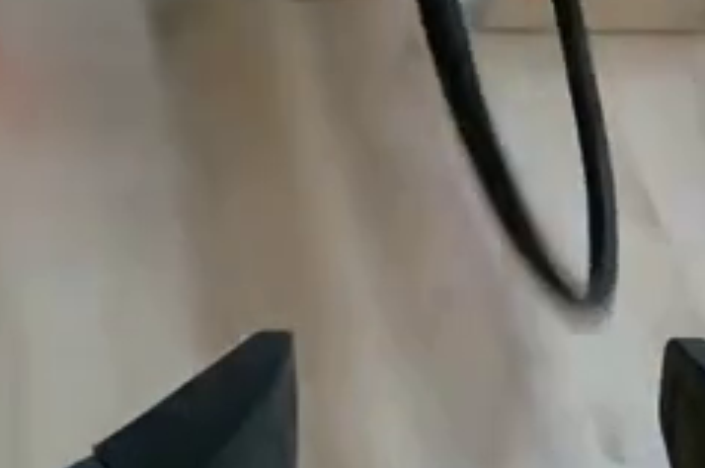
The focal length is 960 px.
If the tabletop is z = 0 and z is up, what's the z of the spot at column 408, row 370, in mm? Roughly 0 mm
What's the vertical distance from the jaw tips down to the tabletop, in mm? Roughly 126 mm
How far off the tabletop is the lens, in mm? Roughly 227 mm
